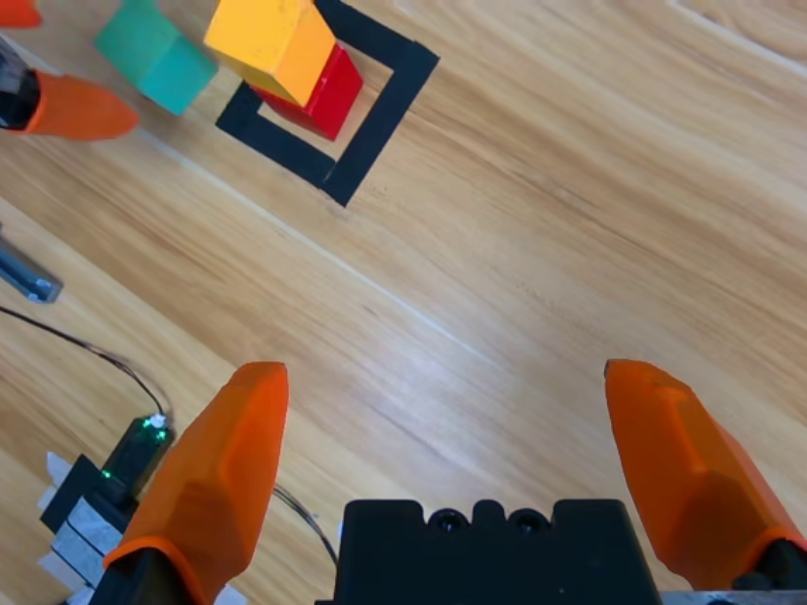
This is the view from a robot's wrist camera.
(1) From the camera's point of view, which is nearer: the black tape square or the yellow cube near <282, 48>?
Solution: yellow cube
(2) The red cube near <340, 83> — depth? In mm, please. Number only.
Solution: 301
